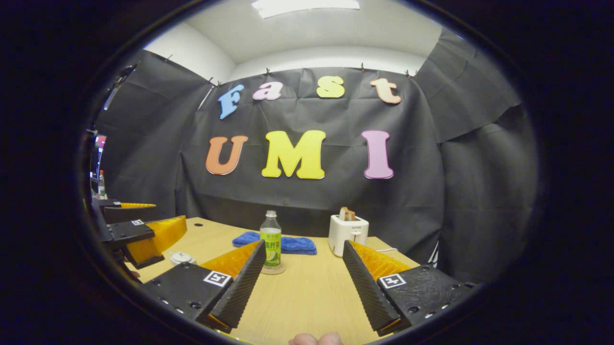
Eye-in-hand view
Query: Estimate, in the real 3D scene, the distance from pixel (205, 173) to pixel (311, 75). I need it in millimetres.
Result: 1258
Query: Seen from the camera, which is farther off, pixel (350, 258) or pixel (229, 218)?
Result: pixel (229, 218)
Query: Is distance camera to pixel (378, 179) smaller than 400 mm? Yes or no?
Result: no
